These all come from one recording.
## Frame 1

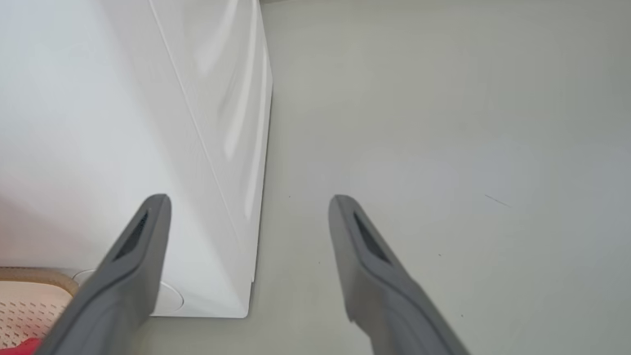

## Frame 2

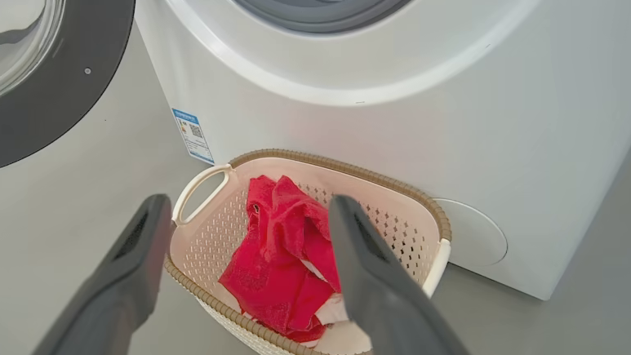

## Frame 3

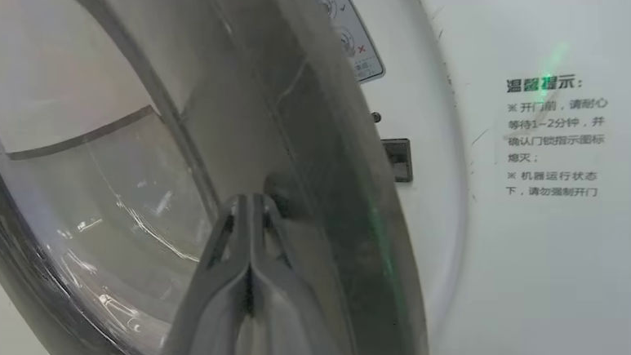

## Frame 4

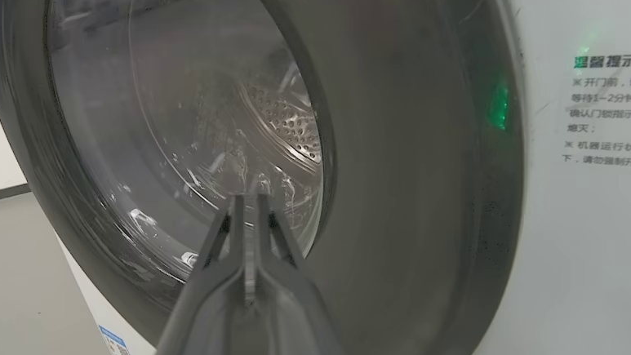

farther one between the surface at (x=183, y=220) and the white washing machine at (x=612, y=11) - The surface at (x=183, y=220).
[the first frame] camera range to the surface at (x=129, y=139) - 21cm.
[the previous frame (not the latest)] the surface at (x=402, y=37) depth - 17cm.
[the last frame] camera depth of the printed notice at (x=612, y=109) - 17cm.
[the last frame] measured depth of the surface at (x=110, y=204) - 39cm.
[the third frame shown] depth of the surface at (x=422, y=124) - 18cm.
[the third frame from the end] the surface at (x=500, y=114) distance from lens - 37cm.
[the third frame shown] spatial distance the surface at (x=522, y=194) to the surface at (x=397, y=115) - 6cm.
